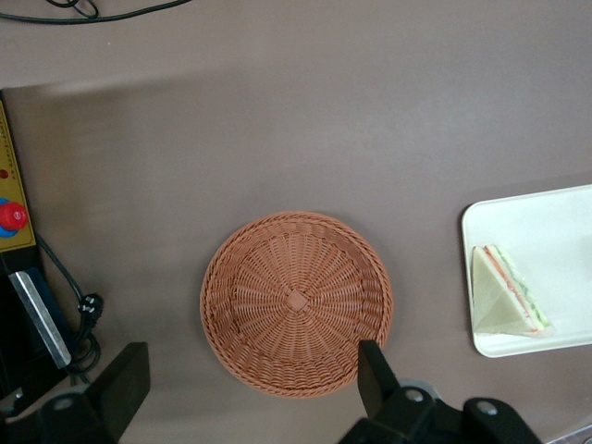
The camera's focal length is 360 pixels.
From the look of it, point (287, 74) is 0.562 metres from the camera.
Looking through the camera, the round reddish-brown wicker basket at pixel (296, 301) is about 0.588 metres away.
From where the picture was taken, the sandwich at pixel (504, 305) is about 0.565 metres away.
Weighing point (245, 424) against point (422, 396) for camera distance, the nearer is point (422, 396).
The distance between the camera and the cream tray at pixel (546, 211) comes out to 0.579 metres.
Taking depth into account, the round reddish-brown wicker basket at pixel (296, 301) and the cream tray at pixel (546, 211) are 0.432 metres apart.
